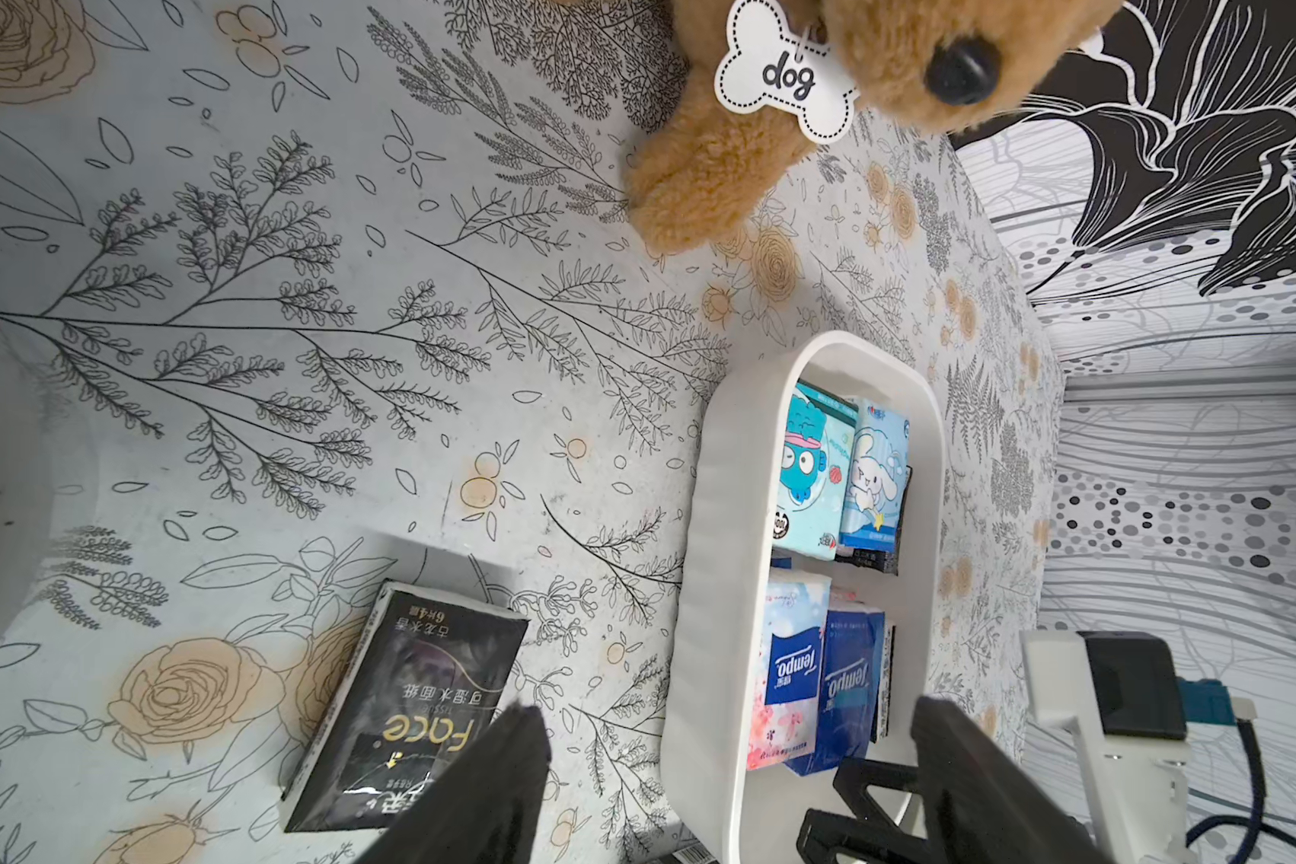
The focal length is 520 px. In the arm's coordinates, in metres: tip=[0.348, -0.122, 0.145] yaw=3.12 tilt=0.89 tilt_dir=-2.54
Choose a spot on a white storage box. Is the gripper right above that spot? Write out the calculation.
White storage box: pixel (738, 808)
Going straight down, the gripper lands at: (462, 583)
Error right in the picture ~ 0.080 m
Error up in the picture ~ -0.085 m
Picture right, in the arm's axes = (cos(yaw), sin(yaw)) = (cos(3.12), sin(3.12)) = (-1.000, 0.022)
Picture up, in the arm's axes = (-sin(yaw), cos(yaw)) = (-0.022, -1.000)
Move = error right * picture right + error up * picture up = 0.080 * (-1.000, 0.022) + (-0.085) * (-0.022, -1.000) = (-0.078, 0.087) m
Target = tip + move = (0.348, -0.122) + (-0.078, 0.087) = (0.270, -0.035) m
Distance to move = sqrt((-0.078)**2 + 0.087**2) = 0.117 m
Lined up (within 0.02 m)? 0.117 >= 0.02, so no
